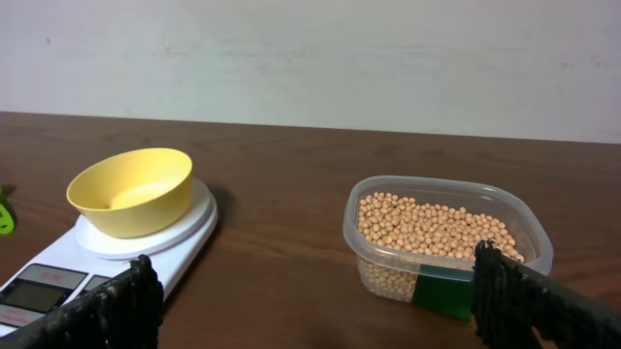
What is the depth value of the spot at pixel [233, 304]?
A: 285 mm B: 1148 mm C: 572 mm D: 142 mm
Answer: A
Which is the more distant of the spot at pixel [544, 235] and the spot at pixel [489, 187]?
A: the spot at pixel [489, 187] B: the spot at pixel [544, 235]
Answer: A
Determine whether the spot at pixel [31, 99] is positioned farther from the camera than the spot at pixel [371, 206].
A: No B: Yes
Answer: B
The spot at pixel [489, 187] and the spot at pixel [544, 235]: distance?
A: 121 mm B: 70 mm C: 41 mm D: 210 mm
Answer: B
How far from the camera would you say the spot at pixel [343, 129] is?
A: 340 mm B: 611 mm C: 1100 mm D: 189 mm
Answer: B
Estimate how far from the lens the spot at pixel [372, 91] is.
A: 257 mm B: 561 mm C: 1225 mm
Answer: B
